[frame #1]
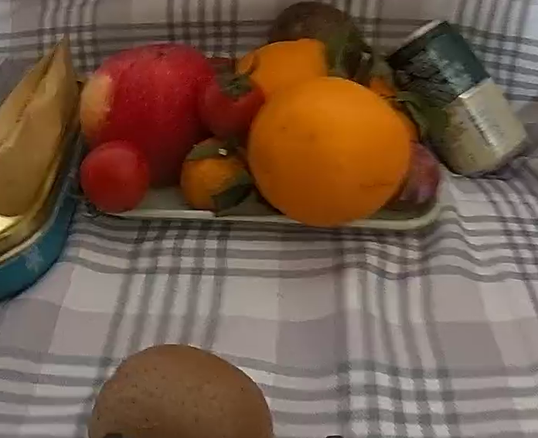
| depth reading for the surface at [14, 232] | 24.7 cm |
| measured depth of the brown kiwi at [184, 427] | 15.8 cm |
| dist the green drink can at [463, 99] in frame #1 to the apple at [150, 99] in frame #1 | 18.4 cm |
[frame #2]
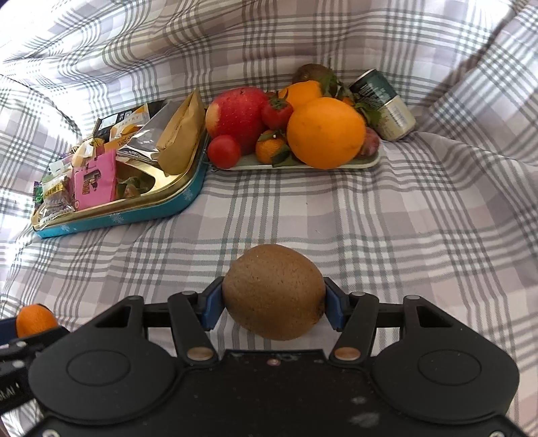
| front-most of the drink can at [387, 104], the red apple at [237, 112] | the red apple |
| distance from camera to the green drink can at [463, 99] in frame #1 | 33.3 cm |
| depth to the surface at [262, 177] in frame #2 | 25.8 cm |
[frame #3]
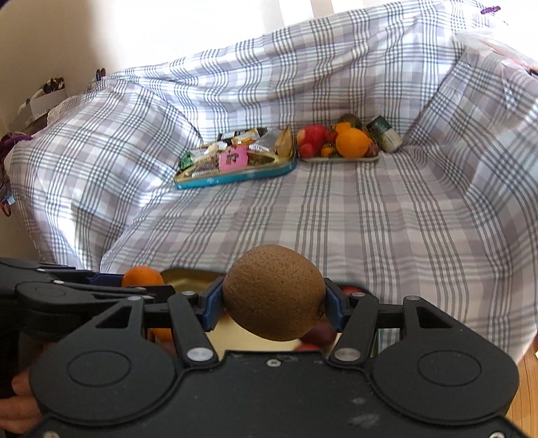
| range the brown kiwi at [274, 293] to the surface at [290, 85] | 56.6 cm |
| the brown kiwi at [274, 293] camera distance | 10.7 cm |
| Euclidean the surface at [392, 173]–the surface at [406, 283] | 27.4 cm |
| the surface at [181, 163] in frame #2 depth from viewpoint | 24.0 cm |
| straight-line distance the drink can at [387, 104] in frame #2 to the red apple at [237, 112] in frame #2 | 18.7 cm |
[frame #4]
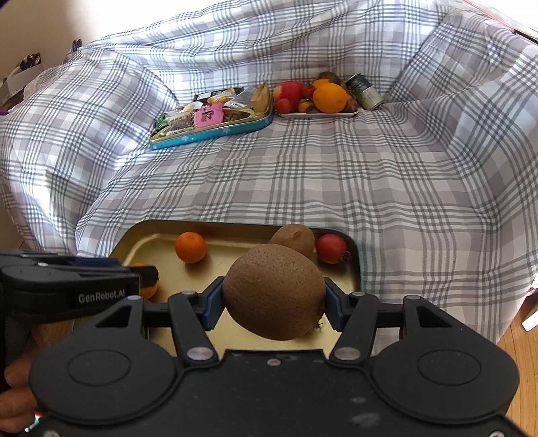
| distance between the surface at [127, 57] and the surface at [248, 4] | 38.8 cm |
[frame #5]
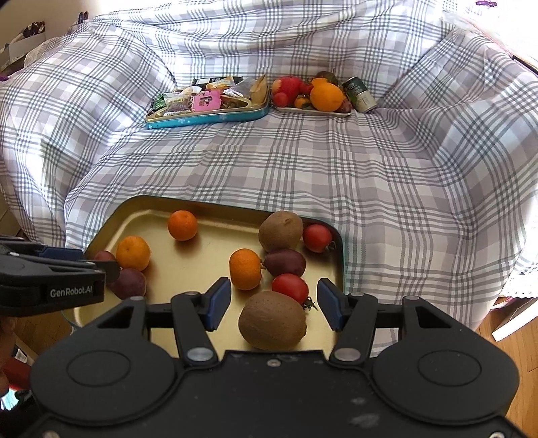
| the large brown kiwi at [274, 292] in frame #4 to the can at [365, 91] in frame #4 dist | 58.0 cm |
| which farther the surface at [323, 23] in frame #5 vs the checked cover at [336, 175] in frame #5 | the surface at [323, 23] in frame #5 |
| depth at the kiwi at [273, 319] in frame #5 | 20.2 cm |
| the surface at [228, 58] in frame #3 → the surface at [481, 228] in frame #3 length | 65.2 cm |
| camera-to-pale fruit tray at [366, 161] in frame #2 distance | 24.2 cm |
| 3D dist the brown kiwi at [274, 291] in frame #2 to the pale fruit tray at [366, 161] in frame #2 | 18.8 cm |
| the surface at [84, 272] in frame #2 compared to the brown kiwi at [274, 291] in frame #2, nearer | the brown kiwi at [274, 291] in frame #2 |
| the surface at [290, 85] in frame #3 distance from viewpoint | 54.5 cm |
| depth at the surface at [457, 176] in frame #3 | 35.4 cm |
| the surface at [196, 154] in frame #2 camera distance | 25.3 cm |
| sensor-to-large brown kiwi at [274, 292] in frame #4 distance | 10.6 cm |
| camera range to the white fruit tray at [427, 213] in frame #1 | 28.6 cm |
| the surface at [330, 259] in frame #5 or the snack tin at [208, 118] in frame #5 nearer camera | the surface at [330, 259] in frame #5 |
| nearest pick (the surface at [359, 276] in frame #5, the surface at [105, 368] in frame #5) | the surface at [105, 368] in frame #5 |
